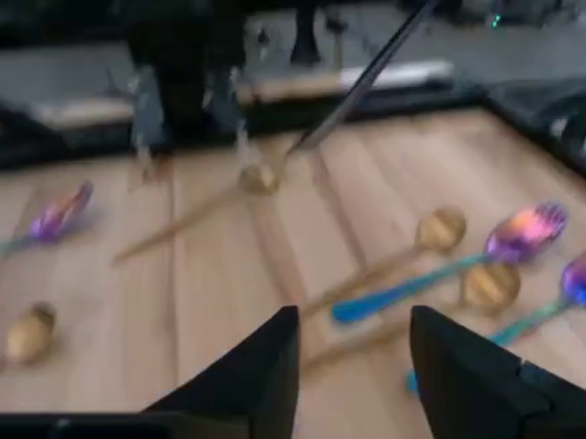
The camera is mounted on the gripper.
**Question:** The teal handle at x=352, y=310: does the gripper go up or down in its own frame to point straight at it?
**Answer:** down

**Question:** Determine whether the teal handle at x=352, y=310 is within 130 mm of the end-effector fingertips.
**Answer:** no

